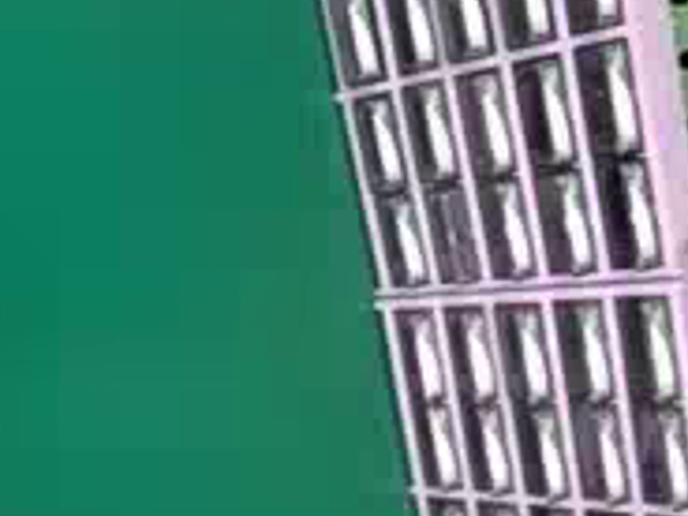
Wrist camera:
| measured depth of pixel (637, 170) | 54.5 centimetres |
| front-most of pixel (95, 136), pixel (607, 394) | pixel (95, 136) |
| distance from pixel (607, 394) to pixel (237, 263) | 27.8 centimetres |
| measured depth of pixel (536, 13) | 54.9 centimetres |
